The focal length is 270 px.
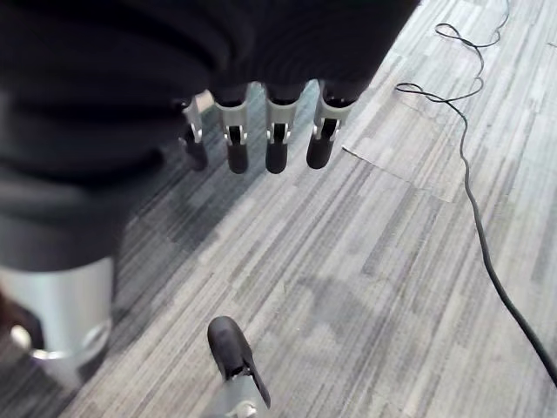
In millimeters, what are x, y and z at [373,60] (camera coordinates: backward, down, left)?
(-79, -48, -29)

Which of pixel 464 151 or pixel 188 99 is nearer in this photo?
pixel 188 99

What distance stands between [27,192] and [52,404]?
25.89 inches

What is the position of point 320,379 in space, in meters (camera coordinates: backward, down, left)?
(-0.528, 0.299, -0.093)

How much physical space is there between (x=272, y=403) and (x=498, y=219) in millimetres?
667

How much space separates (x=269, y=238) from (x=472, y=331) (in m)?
0.465

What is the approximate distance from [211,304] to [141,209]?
290 millimetres

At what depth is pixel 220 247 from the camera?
62.4 centimetres

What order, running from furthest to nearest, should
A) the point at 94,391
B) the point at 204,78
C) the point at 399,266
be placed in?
the point at 399,266 > the point at 94,391 > the point at 204,78

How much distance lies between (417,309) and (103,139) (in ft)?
2.150

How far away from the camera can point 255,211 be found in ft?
2.174

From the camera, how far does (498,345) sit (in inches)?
21.75

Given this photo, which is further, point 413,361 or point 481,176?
point 481,176

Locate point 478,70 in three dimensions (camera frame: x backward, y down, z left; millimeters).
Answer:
(-865, -489, -654)

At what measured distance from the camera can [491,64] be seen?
87.9 cm

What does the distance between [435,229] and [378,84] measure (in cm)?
48.5

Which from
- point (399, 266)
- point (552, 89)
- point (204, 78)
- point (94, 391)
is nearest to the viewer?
point (204, 78)

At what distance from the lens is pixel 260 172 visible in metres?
0.706

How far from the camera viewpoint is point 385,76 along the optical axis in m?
0.852

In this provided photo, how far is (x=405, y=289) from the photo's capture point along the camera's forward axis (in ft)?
1.957

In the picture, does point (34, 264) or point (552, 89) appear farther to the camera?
point (552, 89)

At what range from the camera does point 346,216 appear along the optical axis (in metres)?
0.661

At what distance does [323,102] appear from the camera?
125mm
